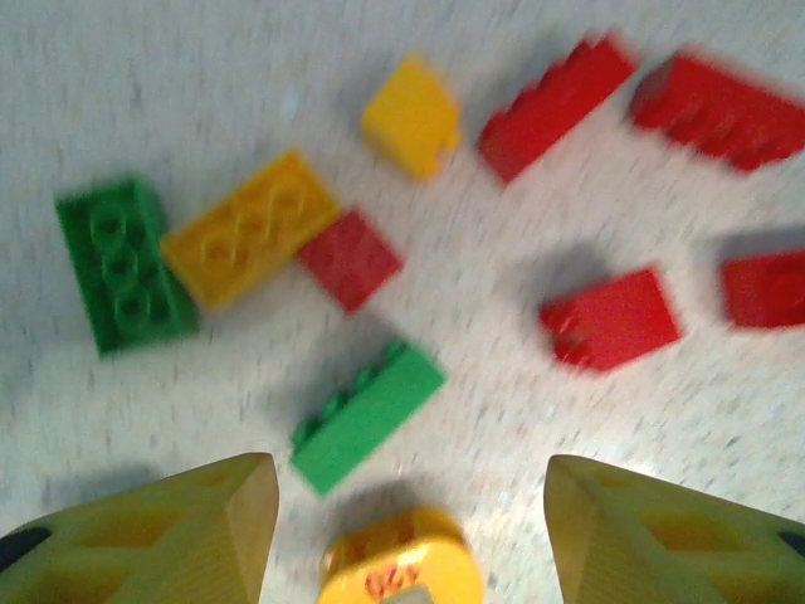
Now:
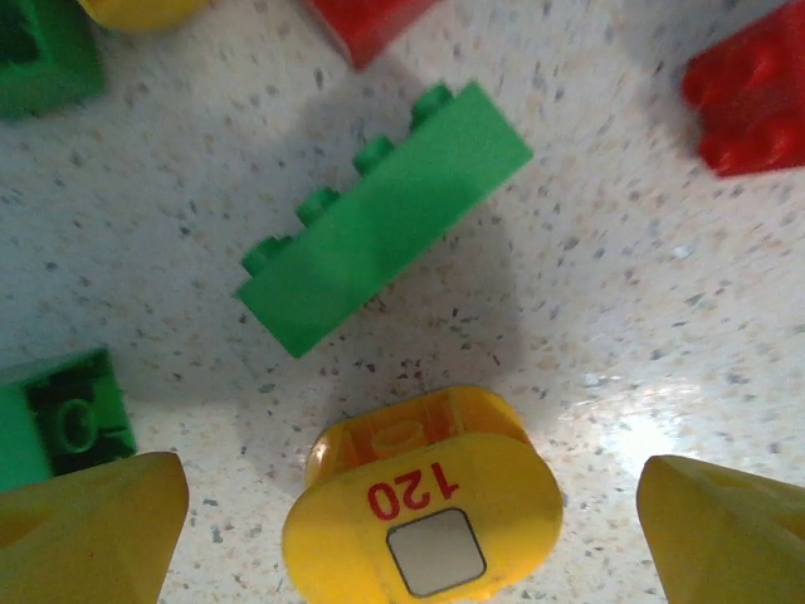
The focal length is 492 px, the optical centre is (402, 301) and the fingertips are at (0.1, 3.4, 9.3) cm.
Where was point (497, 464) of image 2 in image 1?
[443, 556]
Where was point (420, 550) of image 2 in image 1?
out of view
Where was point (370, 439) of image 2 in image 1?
[365, 545]
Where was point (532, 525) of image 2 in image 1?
[467, 596]
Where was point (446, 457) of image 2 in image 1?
[412, 553]
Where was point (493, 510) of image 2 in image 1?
[442, 586]
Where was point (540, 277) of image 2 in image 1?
[466, 432]
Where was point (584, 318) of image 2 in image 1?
[495, 457]
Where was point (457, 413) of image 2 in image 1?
[417, 524]
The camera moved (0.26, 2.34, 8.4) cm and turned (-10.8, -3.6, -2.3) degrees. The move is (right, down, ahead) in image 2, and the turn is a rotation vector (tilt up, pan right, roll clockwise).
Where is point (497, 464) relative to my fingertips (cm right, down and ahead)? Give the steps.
Match in image 1: (443, 556)
Lens distortion: small
Without the rotation = (443, 556) rotated by (10.8, 3.6, 2.3) degrees = (462, 451)
Disparity in x = 462 - 497 = -35 px
Pixels from centre = 462 - 402 = 60 px
Depth = (focal length * move right - pixels from centre * move ahead) / disparity = (492 * 0.26 - 60 * 8.4) / (-35) = (127.92 - 504) / (-35) = -376.08 / (-35) = 10.7 cm
Right of the camera = (x - centre x) * depth / focal length = (497 - 402) * 10.7 / 492 = 2.1 cm
Down from the camera = (y - centre y) * depth / focal length = (464 - 301) * 10.7 / 492 = 3.5 cm
From the fingertips = (right, down, depth) - fingertips = (2.1, 3.5, 10.7) - (0.1, 3.4, 9.3) = (2.0, 0.1, 1.4) cm
Between the fingers? maybe
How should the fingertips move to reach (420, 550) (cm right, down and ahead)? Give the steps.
Match in image 1: out of view, so can't triangulate
Estimated depth: about 10.6 cm
Right of the camera = (x - centre x) * depth / focal length = (420 - 402) * 10.6 / 492 = 0.4 cm
Down from the camera = (y - centre y) * depth / focal length = (550 - 301) * 10.6 / 492 = 5.4 cm
From the fingertips = (right, down, depth) - fingertips = (0.4, 5.4, 10.6) - (0.1, 3.4, 9.3) = (0.3, 2.0, 1.3) cm
Between the fingers? no
